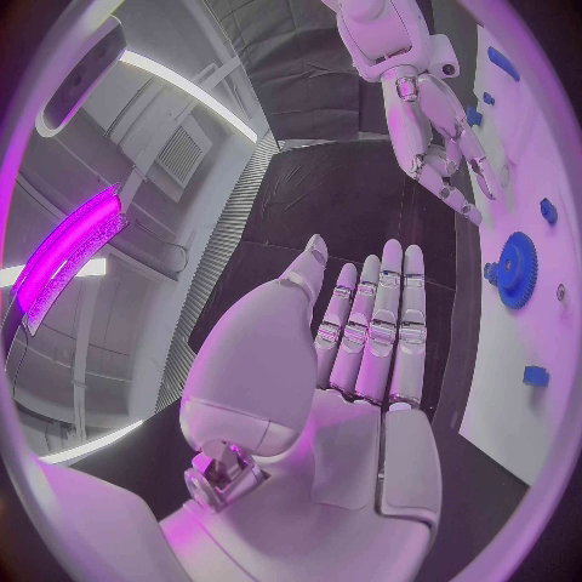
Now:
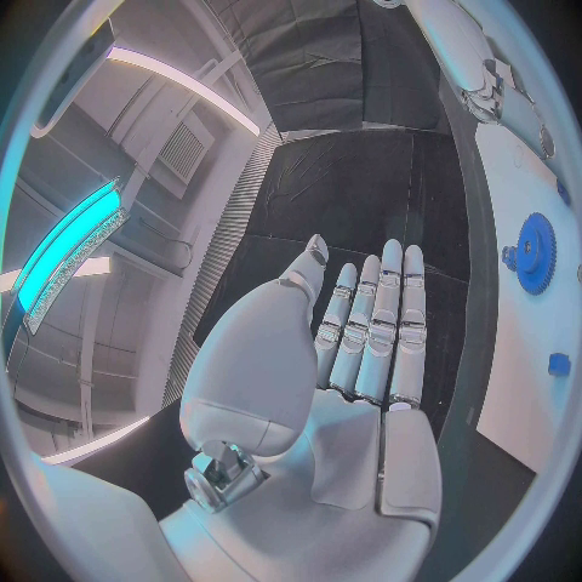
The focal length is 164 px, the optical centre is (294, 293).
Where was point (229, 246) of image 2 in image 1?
[225, 251]
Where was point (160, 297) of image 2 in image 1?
[155, 300]
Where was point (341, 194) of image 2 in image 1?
[336, 203]
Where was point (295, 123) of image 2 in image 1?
[292, 131]
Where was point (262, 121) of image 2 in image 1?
[260, 129]
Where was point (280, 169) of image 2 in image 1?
[277, 176]
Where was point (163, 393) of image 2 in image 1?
[156, 397]
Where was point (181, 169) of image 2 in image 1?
[178, 172]
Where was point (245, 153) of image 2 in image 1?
[242, 159]
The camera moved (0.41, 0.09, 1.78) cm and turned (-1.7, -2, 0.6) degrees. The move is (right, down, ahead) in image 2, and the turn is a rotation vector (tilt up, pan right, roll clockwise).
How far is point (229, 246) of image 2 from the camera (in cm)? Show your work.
Match in image 1: (225, 251)
Lens distortion: too large to triangulate
Depth ≈ 138.6 cm
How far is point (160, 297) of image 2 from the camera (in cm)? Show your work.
Match in image 1: (155, 300)
Lens distortion: too large to triangulate
Depth ≈ 162.1 cm
